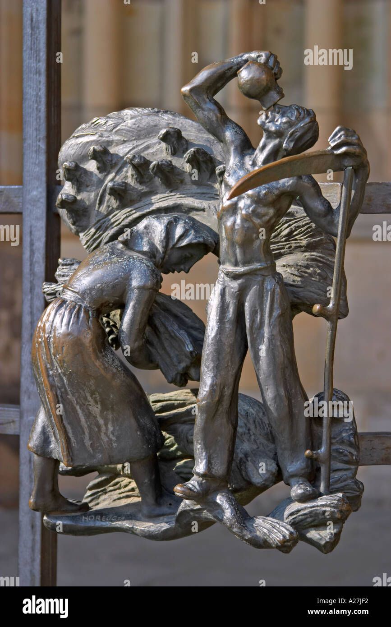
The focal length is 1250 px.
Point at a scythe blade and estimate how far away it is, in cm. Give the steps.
Pixel: (291, 169)
Endpoints: (228, 194), (344, 155)
Size in the image = √((344 − 228)² + (194 − 155)²) = 122 px
Physical size ≈ 9.3 cm
Distance = focal length × physical size / size in the image = 1250 × 9.3 / 122 = 95.3 cm
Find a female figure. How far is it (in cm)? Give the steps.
Pixel: (96, 372)
Endpoints: (66, 513), (146, 219)
Size in the image = √((146 − 66)² + (513 − 219)²) = 305 px
Physical size ≈ 24.7 cm
Distance = focal length × physical size / size in the image = 1250 × 24.7 / 305 = 101.2 cm
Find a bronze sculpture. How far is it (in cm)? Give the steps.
Pixel: (244, 310)
Endpoints: (180, 536), (210, 66)
Size in the image = √((210 − 180)² + (536 − 66)²) = 471 px
Physical size ≈ 38.3 cm
Distance = focal length × physical size / size in the image = 1250 × 38.3 / 471 = 101.6 cm
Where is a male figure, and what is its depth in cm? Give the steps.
Pixel: (256, 281)
Endpoints: (225, 488), (269, 52)
Size in the image = √((269 − 225)² + (488 − 52)²) = 438 px
Physical size ≈ 34.1 cm
Distance = focal length × physical size / size in the image = 1250 × 34.1 / 438 = 97.3 cm
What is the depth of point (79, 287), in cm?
102.4
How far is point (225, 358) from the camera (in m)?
0.981
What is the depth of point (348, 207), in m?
0.965
